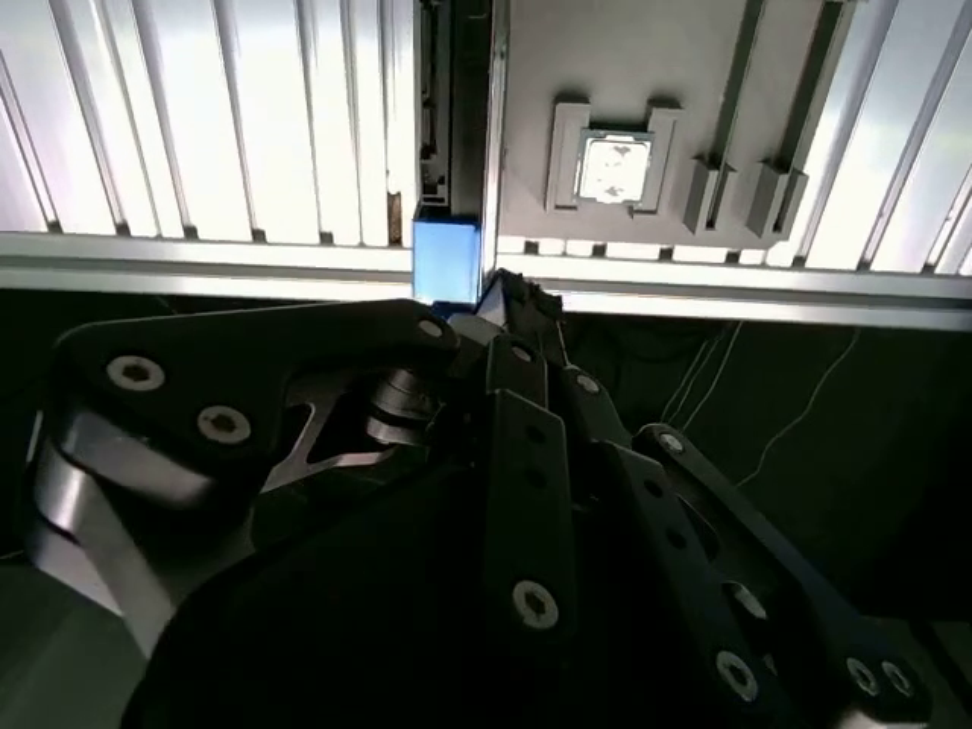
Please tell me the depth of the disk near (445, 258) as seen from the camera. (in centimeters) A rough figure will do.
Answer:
18 centimeters.
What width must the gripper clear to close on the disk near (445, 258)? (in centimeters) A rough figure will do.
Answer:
Somewhere near 2 centimeters.
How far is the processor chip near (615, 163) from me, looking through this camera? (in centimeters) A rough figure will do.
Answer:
It's roughly 30 centimeters from the lens.
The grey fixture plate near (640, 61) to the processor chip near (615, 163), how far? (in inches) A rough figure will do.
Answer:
Somewhere around 2 inches.
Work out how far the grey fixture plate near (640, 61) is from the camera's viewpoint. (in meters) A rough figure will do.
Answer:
Depth: 0.29 meters.
